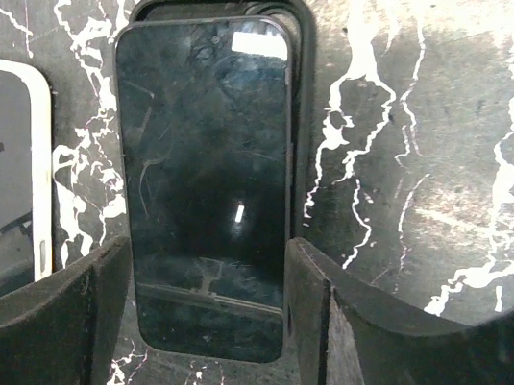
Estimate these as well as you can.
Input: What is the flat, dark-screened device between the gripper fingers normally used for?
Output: It is normally used for making calls, sending messages and running apps.
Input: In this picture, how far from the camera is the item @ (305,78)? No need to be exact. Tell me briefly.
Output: 15 centimetres.
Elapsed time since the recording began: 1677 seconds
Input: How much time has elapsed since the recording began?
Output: 1677 seconds
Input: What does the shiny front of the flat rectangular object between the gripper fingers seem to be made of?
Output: glossy glass
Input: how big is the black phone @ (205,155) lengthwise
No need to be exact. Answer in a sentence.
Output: It's 15 centimetres long.
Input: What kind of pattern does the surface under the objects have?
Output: dark marble with white veins
